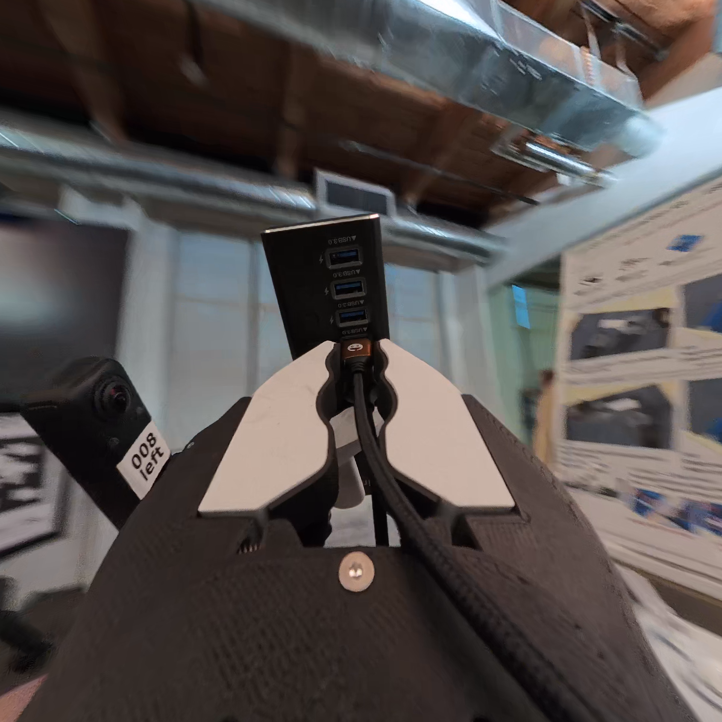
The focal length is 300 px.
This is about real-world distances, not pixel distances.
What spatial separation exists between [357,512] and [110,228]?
150.9 centimetres

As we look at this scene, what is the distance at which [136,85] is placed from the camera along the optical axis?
2227 millimetres

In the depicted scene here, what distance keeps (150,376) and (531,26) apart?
10.933 feet

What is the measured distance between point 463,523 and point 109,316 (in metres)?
1.563

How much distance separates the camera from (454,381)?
3.633 metres

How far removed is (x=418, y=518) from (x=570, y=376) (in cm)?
49.5

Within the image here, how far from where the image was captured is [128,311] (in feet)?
8.157

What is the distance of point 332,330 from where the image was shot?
0.464 feet

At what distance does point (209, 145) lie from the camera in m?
2.715

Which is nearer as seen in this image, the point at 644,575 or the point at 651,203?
the point at 644,575

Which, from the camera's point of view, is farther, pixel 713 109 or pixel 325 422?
pixel 713 109

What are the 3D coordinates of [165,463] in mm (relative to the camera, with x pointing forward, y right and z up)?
(201, -130, -68)

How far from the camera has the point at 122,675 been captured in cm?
4.0

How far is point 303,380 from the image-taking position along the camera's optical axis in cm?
10.1

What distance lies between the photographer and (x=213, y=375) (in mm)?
2734

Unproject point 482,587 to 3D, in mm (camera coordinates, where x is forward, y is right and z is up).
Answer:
(48, 19, -36)

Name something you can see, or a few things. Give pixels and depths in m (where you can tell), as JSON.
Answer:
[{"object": "hub", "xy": [312, 289], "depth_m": 0.132}, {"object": "black braided cable", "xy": [375, 461]}, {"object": "orange-collared USB plug", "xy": [354, 348], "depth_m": 0.140}]

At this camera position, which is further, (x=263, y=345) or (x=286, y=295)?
(x=263, y=345)
